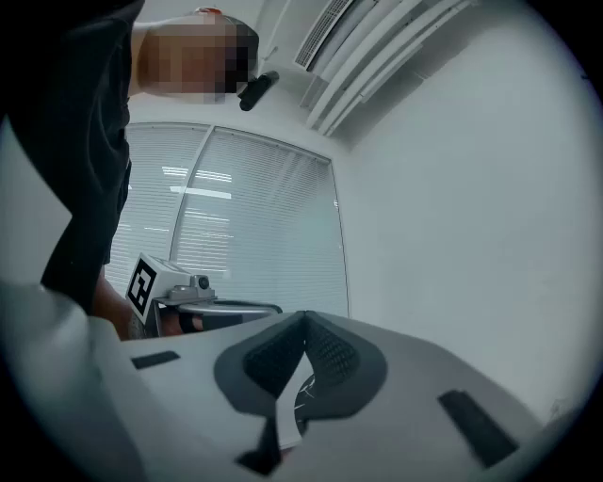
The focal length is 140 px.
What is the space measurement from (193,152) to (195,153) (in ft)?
0.090

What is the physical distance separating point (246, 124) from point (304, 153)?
1.805ft

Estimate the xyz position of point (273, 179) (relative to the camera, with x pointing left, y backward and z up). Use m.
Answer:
(0.201, -0.921, 0.423)

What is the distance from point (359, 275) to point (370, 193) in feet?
2.296

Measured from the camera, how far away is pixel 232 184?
0.787m

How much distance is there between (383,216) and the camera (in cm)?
100.3

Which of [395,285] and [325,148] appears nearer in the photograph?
[395,285]

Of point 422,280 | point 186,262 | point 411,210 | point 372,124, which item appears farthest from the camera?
point 372,124

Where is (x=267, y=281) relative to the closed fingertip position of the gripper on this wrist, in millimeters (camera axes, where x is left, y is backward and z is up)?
(192, -651, -170)

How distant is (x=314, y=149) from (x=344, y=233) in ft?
2.631

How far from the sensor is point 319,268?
2.995ft

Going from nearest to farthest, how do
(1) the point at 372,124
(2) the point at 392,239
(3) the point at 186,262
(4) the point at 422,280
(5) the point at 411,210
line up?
(3) the point at 186,262
(4) the point at 422,280
(5) the point at 411,210
(2) the point at 392,239
(1) the point at 372,124

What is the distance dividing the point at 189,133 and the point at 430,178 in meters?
1.646

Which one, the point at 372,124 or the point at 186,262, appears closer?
the point at 186,262

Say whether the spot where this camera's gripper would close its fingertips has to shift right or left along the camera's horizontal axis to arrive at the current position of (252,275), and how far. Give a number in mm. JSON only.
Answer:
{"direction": "left", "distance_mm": 263}

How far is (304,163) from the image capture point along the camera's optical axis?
1088 millimetres

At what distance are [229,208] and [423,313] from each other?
4.383 ft

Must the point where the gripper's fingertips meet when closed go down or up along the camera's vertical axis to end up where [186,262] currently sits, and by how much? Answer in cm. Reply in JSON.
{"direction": "down", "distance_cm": 5.6}

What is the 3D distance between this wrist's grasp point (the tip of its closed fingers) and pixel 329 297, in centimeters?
87.2

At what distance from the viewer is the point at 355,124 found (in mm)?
1309

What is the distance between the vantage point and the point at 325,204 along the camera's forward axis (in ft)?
3.496

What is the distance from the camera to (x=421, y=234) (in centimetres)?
74.2

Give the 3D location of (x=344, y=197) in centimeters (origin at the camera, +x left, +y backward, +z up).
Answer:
(-35.0, -115.2, 37.1)

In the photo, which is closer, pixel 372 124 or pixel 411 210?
pixel 411 210

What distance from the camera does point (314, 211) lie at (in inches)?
39.39

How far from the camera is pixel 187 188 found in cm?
65.9

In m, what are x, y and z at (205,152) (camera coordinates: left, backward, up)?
(0.645, -0.745, 0.591)
